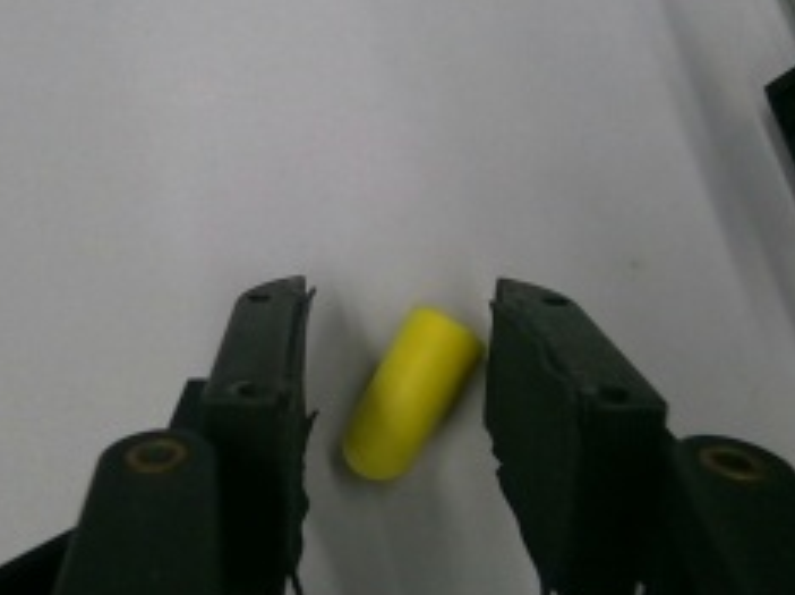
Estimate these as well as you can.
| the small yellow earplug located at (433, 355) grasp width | 10 mm |
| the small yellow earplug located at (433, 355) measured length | 24 mm |
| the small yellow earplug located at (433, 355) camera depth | 102 mm |
